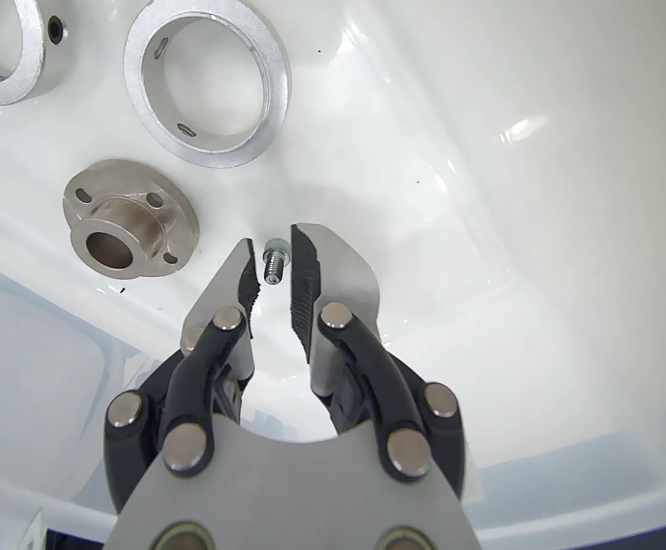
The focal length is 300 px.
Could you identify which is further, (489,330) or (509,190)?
(489,330)

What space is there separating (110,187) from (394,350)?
18.3 centimetres

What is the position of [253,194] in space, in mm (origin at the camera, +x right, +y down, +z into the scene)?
(-34, -33, 117)

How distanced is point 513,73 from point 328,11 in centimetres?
6.4

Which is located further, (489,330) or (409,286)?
(489,330)

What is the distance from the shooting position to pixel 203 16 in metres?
0.068

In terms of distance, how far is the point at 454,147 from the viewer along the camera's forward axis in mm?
110

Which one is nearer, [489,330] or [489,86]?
[489,86]

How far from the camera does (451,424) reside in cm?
7.2

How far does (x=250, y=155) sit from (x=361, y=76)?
1.76 inches

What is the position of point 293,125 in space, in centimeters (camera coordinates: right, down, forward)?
(-1.5, -5.3, 10.0)

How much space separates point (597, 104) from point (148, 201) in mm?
170

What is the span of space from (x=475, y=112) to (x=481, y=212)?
0.045 metres

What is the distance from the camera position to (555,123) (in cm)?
10.6

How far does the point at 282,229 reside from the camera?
0.428 ft

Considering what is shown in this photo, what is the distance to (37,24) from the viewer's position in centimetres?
6.0

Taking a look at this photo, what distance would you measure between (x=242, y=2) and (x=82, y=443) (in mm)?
344

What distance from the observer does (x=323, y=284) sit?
0.322ft

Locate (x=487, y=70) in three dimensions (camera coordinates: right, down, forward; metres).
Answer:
(0.050, -0.066, 0.093)

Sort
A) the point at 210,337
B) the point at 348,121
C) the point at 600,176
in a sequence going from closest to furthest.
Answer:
the point at 210,337
the point at 348,121
the point at 600,176

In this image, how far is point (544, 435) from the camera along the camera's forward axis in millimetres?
316

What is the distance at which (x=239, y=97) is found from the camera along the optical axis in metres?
0.092

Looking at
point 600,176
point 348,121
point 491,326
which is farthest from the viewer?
point 491,326
